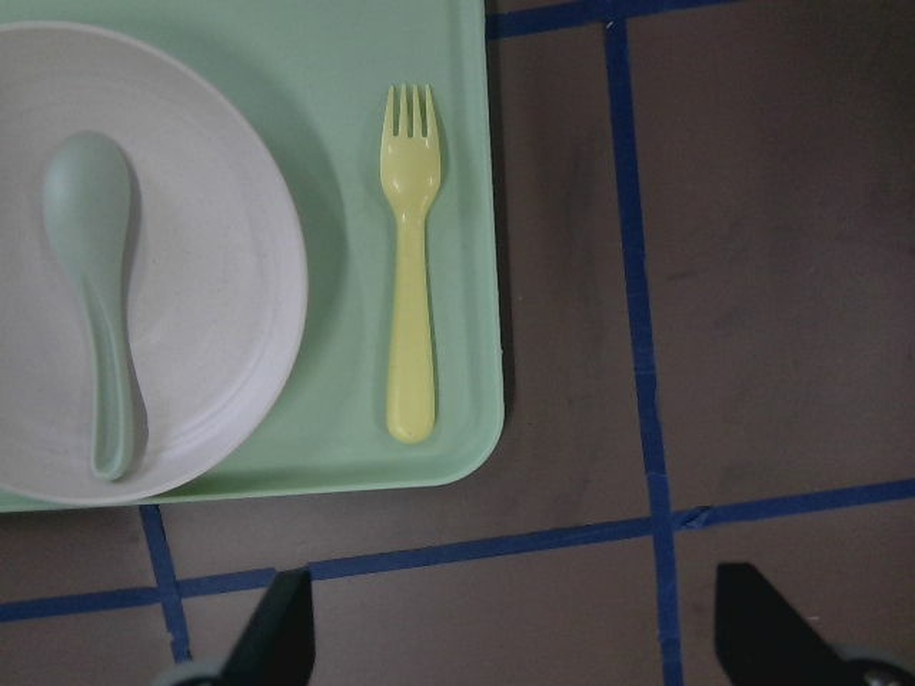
the spoon @ (87,175) vert. offset from the tool axis, wrist cam:
11.7 centimetres up.
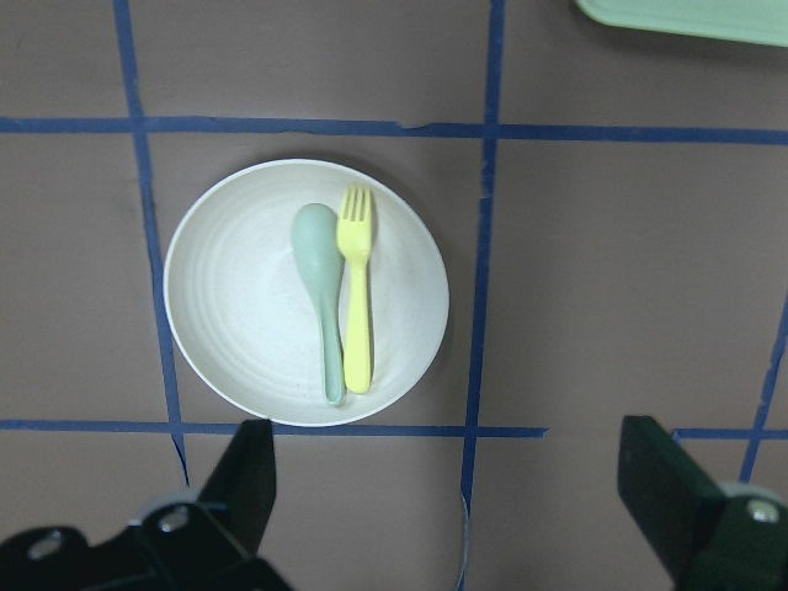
the spoon @ (313,233) vert. offset from the tool axis, wrist cam:
2.9 centimetres up.
